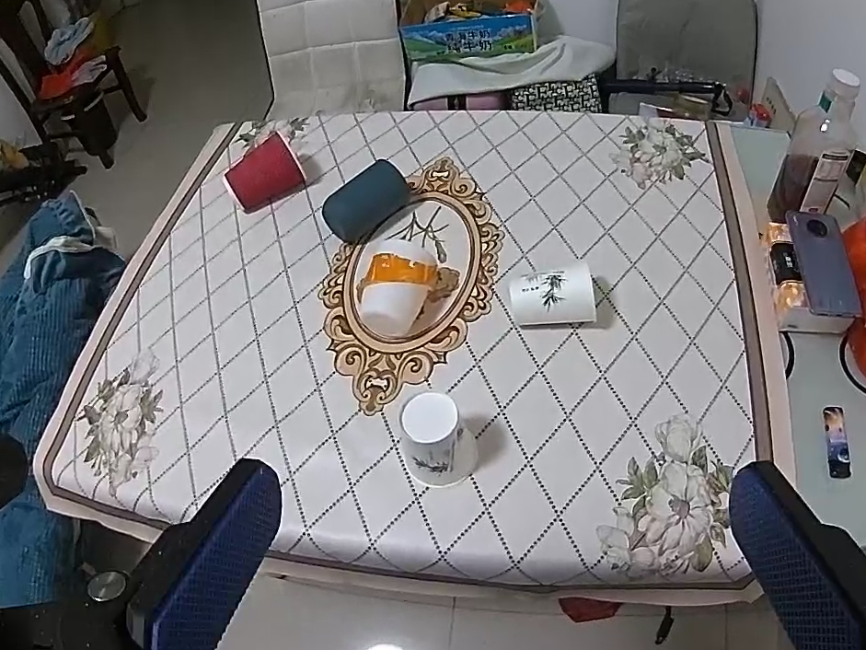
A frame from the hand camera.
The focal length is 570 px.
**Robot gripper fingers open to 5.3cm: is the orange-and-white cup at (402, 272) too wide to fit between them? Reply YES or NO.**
YES.

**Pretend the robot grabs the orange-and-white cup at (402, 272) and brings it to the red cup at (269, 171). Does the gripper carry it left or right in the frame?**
left

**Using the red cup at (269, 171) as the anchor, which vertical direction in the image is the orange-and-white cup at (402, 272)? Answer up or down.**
down

